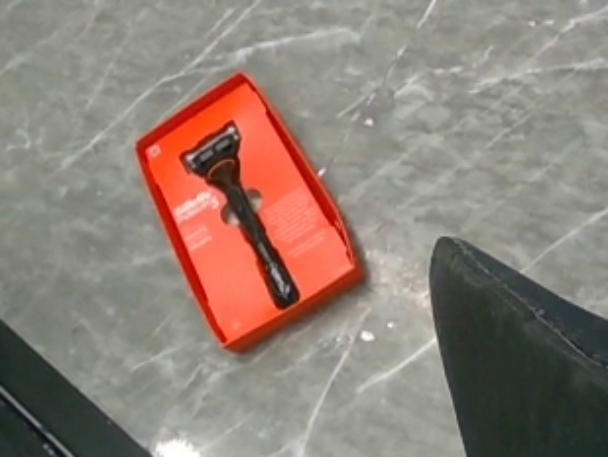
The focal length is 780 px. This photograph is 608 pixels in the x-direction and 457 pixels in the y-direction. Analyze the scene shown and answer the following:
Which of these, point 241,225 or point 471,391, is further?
point 241,225

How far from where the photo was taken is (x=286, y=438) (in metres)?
0.462

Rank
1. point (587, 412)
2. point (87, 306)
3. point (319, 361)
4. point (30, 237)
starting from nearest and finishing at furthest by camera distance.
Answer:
point (587, 412) < point (319, 361) < point (87, 306) < point (30, 237)

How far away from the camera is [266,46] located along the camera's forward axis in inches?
22.34

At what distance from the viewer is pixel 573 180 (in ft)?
1.508

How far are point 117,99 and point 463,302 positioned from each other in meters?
0.509

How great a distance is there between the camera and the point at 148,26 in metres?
0.615

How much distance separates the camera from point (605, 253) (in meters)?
0.441

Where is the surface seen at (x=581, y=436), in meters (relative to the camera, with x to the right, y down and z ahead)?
(0.031, 0.023, 0.091)

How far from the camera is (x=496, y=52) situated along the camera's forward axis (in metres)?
0.504

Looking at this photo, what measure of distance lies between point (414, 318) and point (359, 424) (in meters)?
0.068

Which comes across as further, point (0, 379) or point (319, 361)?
point (0, 379)

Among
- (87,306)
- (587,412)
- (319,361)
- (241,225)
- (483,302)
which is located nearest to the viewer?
(587,412)

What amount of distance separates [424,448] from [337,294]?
99mm

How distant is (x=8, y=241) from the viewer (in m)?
0.585

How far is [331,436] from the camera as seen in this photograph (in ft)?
1.490

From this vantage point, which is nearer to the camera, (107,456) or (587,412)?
(587,412)

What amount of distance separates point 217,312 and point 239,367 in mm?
36

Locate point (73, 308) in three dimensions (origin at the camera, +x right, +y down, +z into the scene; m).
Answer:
(-0.164, 0.056, 0.543)

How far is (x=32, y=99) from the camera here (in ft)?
2.070

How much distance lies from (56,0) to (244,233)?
1.053ft

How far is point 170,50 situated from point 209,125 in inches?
3.80

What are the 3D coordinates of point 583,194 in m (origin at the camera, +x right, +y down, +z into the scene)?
(0.158, -0.020, 0.455)
